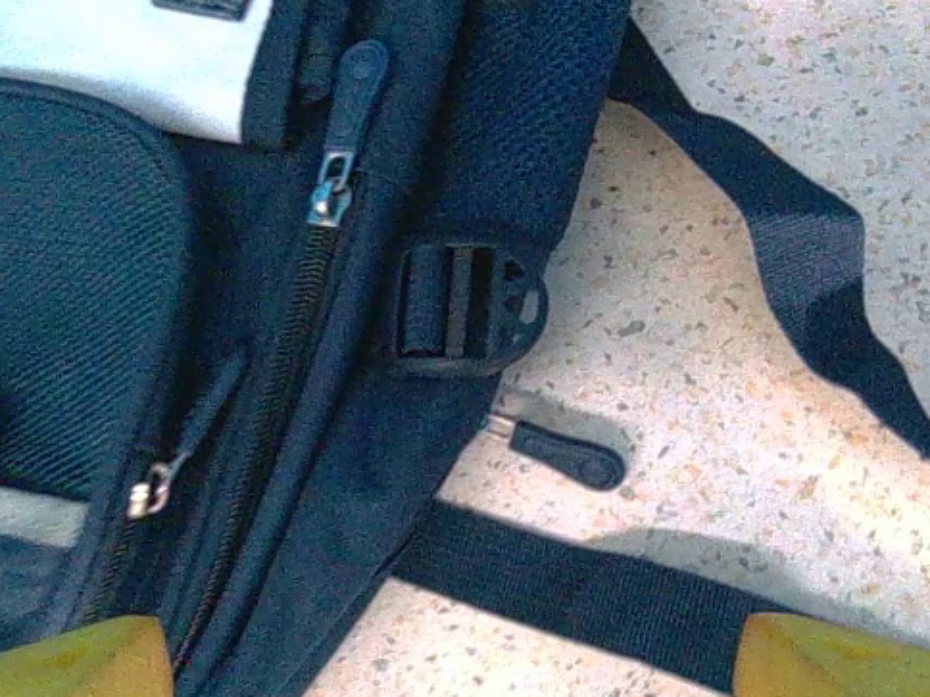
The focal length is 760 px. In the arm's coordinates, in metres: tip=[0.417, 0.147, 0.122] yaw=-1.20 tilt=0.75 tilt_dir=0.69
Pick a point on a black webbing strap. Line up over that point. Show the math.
Black webbing strap: pixel (592, 590)
Going straight down, the gripper lands at: (567, 607)
Error right in the image ~ 0.007 m
Error up in the image ~ 0.004 m
Image right, in the arm's axes = (cos(yaw), sin(yaw)) = (cos(-1.20), sin(-1.20)) = (0.362, -0.932)
Image up, in the arm's axes = (-sin(yaw), cos(yaw)) = (0.932, 0.362)
Move = error right * image right + error up * image up = 0.007 * (0.362, -0.932) + 0.004 * (0.932, 0.362) = (0.006, -0.005) m
Goal = tip + move = (0.417, 0.147) + (0.006, -0.005) = (0.423, 0.142) m
Distance to move = sqrt(0.006**2 + (-0.005)**2) = 0.008 m
Already lined up (within 0.02 m)? 0.008 < 0.02, so yes
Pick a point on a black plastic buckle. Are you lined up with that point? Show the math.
Black plastic buckle: pixel (467, 302)
Going straight down, the gripper lands at: (567, 607)
Error right in the image ~ -0.013 m
Error up in the image ~ 0.067 m
Image right, in the arm's axes = (cos(yaw), sin(yaw)) = (cos(-1.20), sin(-1.20)) = (0.362, -0.932)
Image up, in the arm's axes = (-sin(yaw), cos(yaw)) = (0.932, 0.362)
Move = error right * image right + error up * image up = -0.013 * (0.362, -0.932) + 0.067 * (0.932, 0.362) = (0.058, 0.036) m
Goal = tip + move = (0.417, 0.147) + (0.058, 0.036) = (0.475, 0.183) m
Distance to move = sqrt(0.058**2 + 0.036**2) = 0.068 m
Lined up (within 0.02 m)? 0.068 >= 0.02, so no
